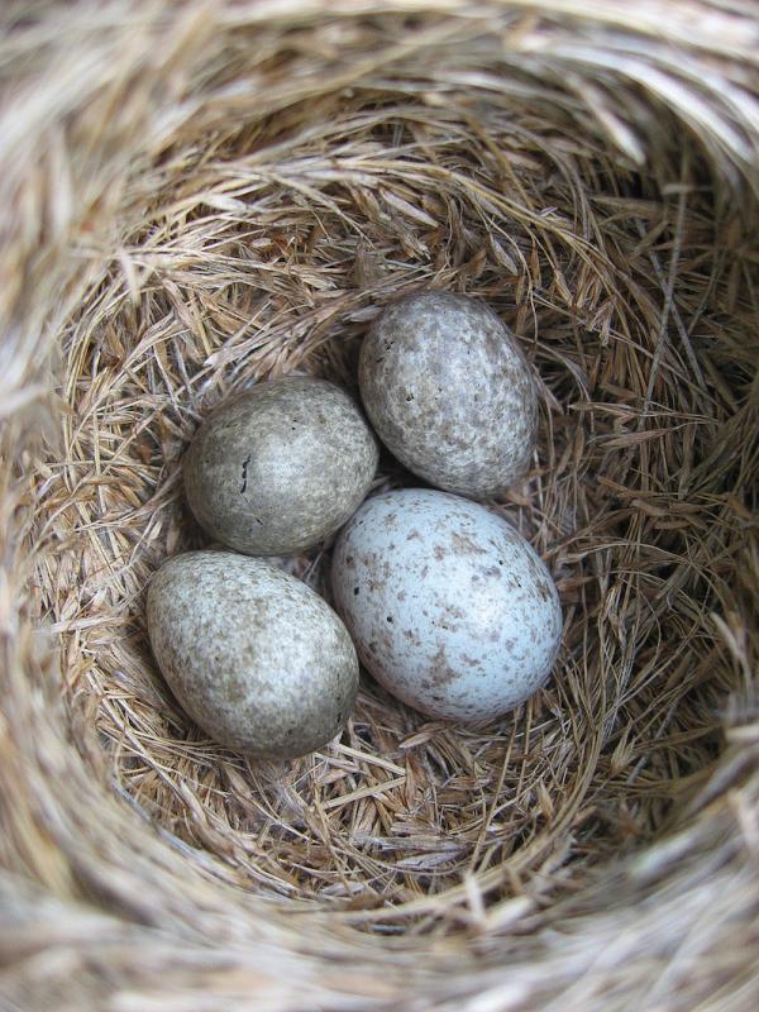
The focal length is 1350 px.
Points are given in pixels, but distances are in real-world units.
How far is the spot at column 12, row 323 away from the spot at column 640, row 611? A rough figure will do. Straight line: 2 inches.
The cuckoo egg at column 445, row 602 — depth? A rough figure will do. That's 5 inches.
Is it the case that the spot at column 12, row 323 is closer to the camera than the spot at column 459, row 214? yes
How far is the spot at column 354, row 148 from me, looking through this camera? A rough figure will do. Close to 4 inches.
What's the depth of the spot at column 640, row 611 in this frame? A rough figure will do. The depth is 5 inches.
